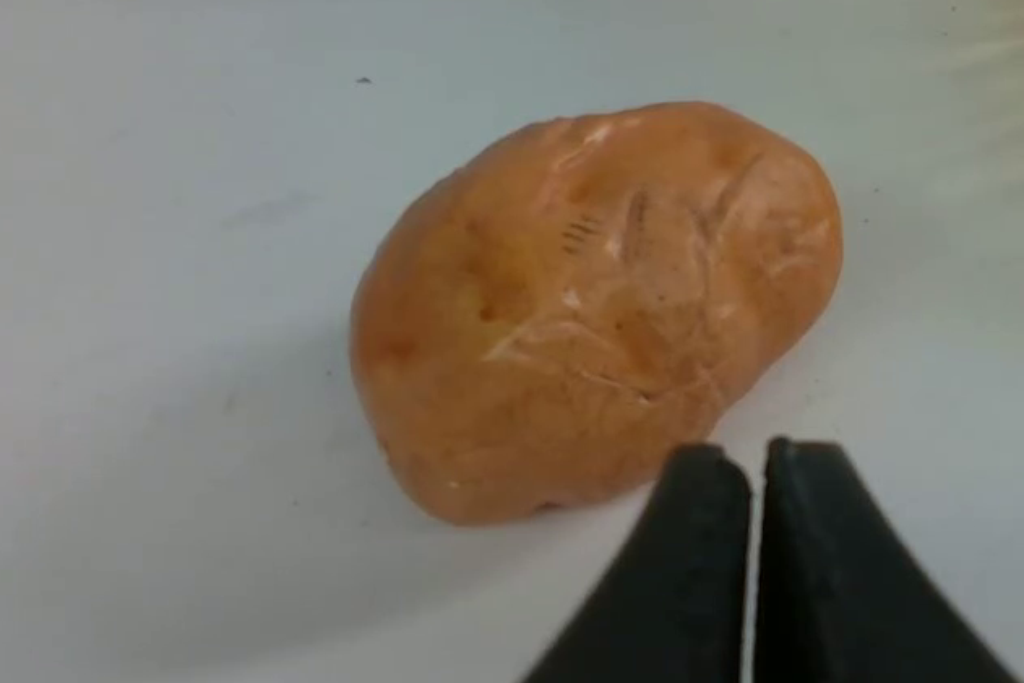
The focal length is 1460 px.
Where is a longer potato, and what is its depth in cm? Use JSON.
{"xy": [593, 305], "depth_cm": 22.9}
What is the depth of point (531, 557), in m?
0.263
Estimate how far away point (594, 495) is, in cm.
25.3
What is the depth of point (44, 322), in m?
0.316
